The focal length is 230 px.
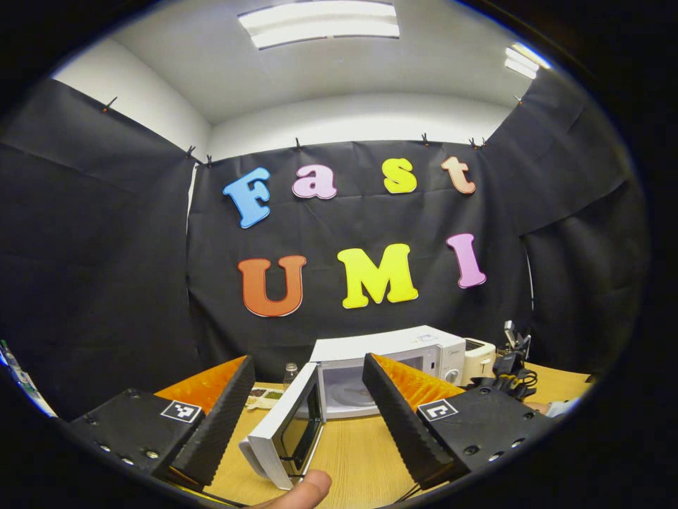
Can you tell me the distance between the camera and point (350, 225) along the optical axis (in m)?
1.00

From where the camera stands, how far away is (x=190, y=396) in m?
0.07

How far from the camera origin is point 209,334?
0.81 m

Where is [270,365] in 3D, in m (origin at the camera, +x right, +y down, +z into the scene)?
(-0.270, 0.528, 0.803)

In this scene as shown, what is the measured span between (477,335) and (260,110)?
2562 millimetres

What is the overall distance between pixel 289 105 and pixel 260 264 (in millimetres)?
1693

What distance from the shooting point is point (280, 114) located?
5.141 feet

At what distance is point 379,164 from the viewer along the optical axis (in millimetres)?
1078

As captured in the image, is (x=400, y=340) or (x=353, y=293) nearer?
(x=400, y=340)

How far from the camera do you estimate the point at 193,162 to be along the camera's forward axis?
0.94 meters

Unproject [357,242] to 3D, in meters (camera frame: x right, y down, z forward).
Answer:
(0.080, -0.058, 0.985)

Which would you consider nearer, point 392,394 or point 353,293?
point 392,394

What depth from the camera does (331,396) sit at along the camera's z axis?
1.556 ft

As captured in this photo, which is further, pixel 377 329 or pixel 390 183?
pixel 390 183

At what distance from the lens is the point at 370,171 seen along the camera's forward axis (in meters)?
1.07

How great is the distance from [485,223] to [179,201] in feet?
4.94

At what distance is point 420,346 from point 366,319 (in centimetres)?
41.3

